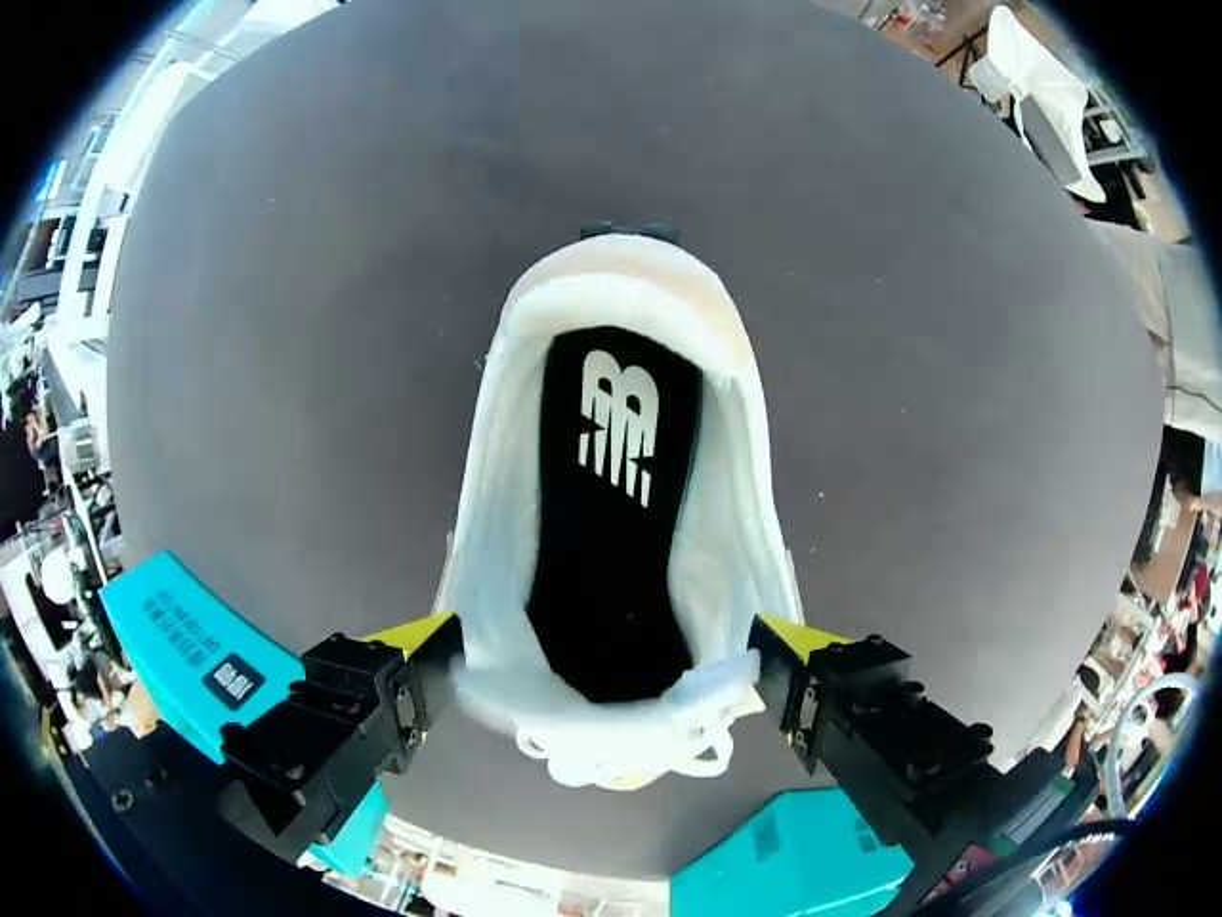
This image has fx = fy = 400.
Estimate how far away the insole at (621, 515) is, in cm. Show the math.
Real size ≈ 5.4 cm
Opposite edges: (540, 512), (676, 517)
Apparent size = sqrt((676 - 540)^2 + (517 - 512)^2) = 136 px
Distance = focal length * real size / apparent size = 400 * 5.4 / 136 = 15.9 cm
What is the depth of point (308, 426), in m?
0.208
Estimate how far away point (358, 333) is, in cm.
19.1
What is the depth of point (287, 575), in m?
0.242
